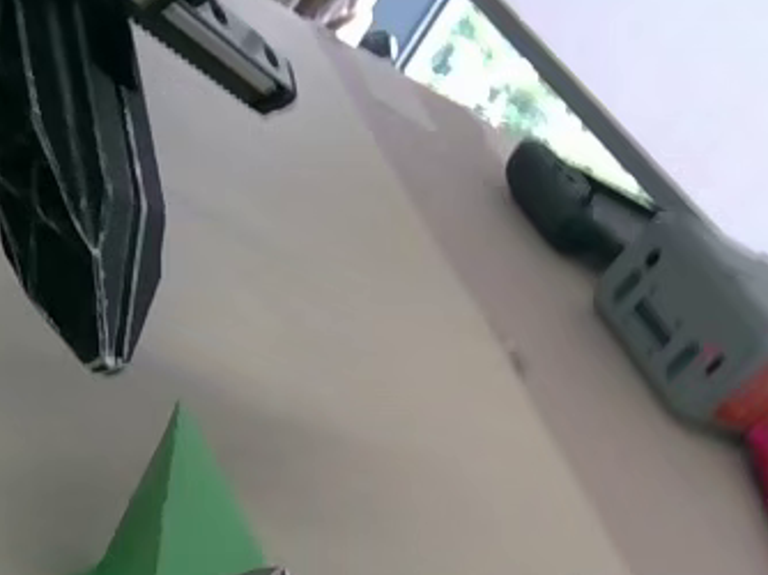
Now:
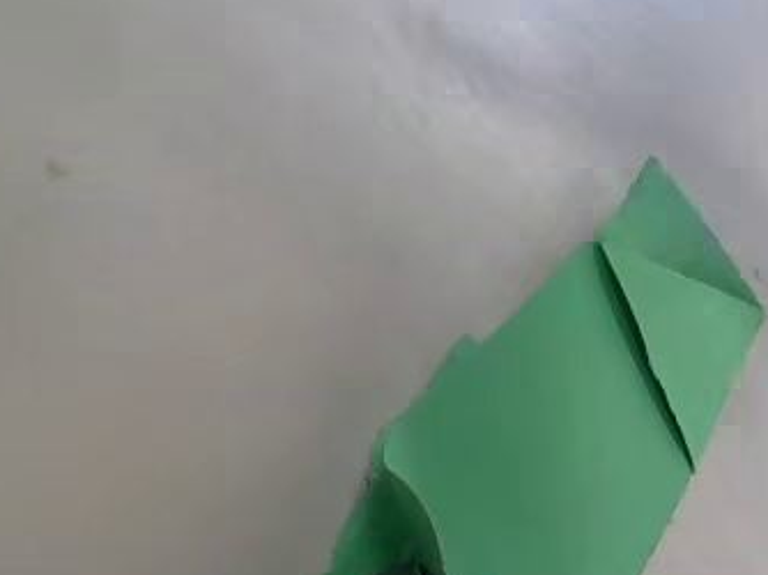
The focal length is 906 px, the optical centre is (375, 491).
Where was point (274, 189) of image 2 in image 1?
out of view
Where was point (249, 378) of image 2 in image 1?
out of view
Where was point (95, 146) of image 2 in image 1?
out of view
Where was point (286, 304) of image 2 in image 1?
out of view
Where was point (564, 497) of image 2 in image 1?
out of view
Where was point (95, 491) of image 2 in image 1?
out of view
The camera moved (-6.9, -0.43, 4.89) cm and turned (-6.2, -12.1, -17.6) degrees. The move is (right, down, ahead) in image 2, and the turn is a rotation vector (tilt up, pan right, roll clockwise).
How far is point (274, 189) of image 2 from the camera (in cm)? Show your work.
Same point in image 1: out of view, so can't triangulate
Estimated depth ~ 13.6 cm
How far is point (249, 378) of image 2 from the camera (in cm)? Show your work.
Same point in image 1: out of view, so can't triangulate
Estimated depth ~ 11.8 cm
